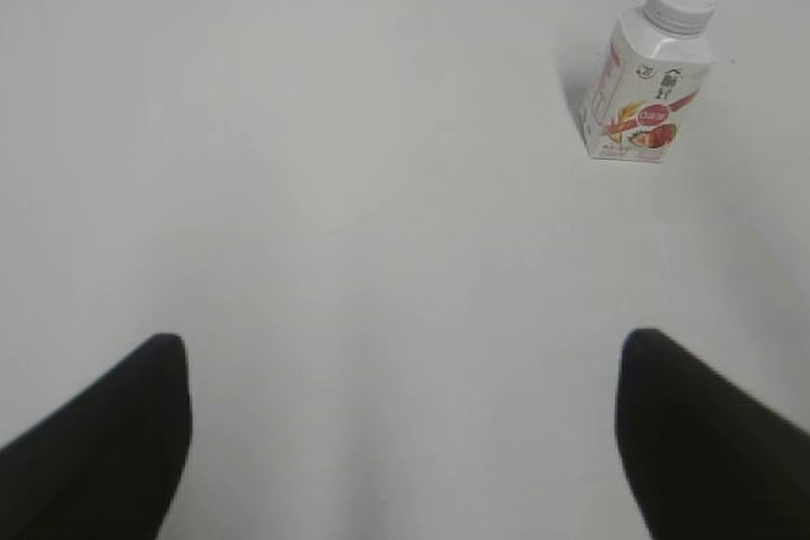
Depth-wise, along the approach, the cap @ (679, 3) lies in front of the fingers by 0.345 metres.
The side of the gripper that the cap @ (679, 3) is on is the right.
